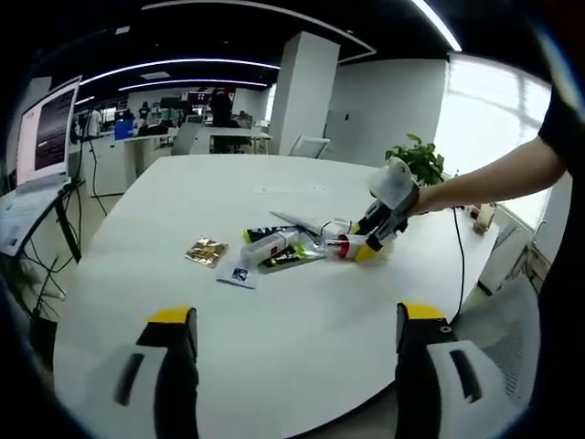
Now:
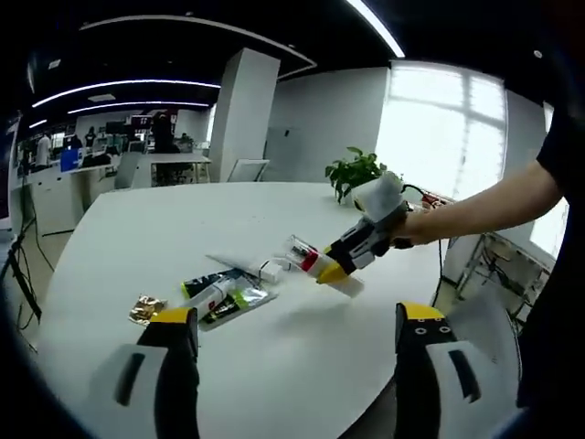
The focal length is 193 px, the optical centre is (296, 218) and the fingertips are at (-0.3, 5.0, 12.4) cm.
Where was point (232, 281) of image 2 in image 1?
[296, 233]
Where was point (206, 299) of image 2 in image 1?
[269, 244]
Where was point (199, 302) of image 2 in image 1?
[262, 246]
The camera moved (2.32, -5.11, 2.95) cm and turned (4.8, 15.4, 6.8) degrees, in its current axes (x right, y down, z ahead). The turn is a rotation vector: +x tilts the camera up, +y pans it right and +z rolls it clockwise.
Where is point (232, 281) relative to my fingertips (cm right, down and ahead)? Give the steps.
Same point in image 1: (296, 233)
Lens distortion: too large to triangulate
Depth by eye ≈ 33.6 cm
Right of the camera ≈ -12.0 cm
Down from the camera ≈ 11.8 cm
Offset = (right, down, depth) − fingertips = (-12.0, 11.8, 33.6) − (-0.3, 5.0, 12.4) = (-11.7, 6.8, 21.2) cm
Between the fingers? no
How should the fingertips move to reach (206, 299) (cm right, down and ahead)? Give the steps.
Same point in image 1: (269, 244)
Lens distortion: too large to triangulate
Depth by eye ≈ 26.8 cm
Right of the camera ≈ -14.6 cm
Down from the camera ≈ 13.1 cm
Offset = (right, down, depth) − fingertips = (-14.6, 13.1, 26.8) − (-0.3, 5.0, 12.4) = (-14.3, 8.1, 14.4) cm
Between the fingers? no
